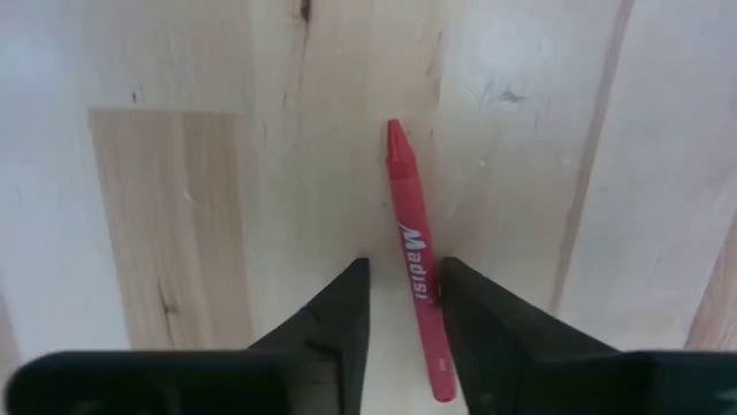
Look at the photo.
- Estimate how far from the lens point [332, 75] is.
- 8 centimeters.
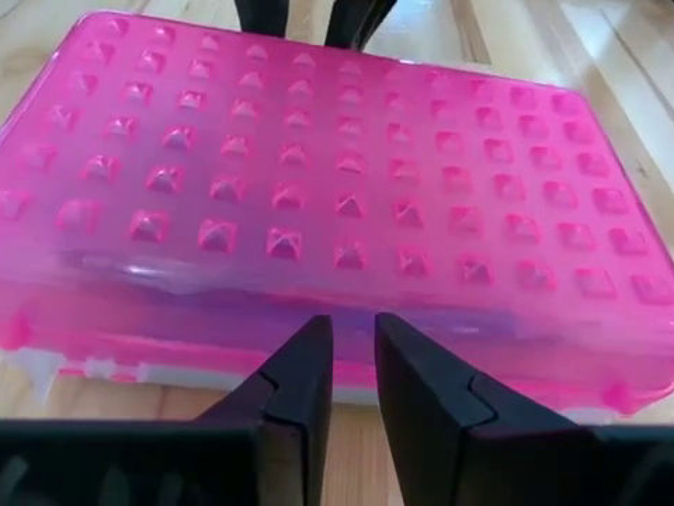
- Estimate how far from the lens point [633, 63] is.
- 38 centimeters.
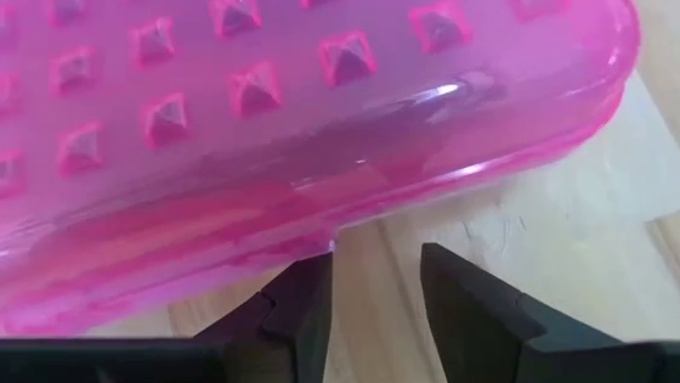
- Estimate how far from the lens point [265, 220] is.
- 7 centimeters.
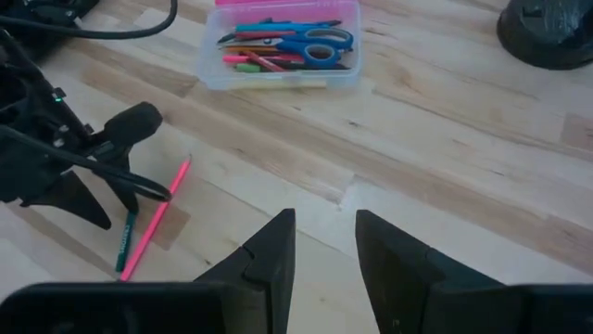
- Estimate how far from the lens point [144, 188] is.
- 34 centimeters.
